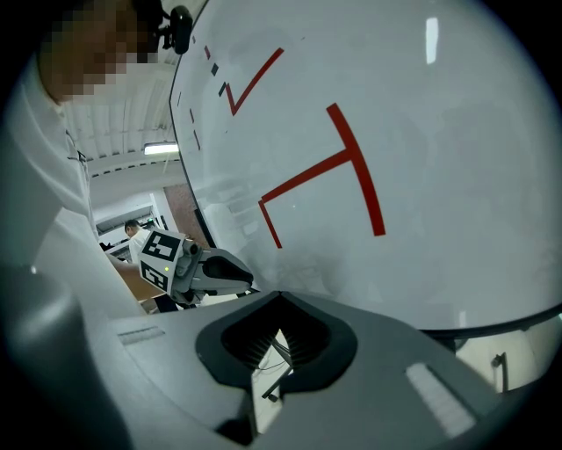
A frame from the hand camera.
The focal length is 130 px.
<question>How far off is the point at (301, 243) from whoever took this picture? Measure in cm. Roughly is fine.</question>
<answer>17</answer>
<question>How far off is the point at (344, 256) from whoever took this picture? Measure in cm. Roughly is fine.</question>
<answer>14</answer>
<question>How far off is the point at (294, 214) from whoever took this picture? Measure in cm. Roughly is fine.</question>
<answer>16</answer>
<question>How far off is the point at (313, 177) from whoever took this picture? Measure in cm. Roughly is fine.</question>
<answer>13</answer>
<question>How far off is the point at (248, 221) from whoever took this picture? Measure in cm. Roughly is fine.</question>
<answer>24</answer>
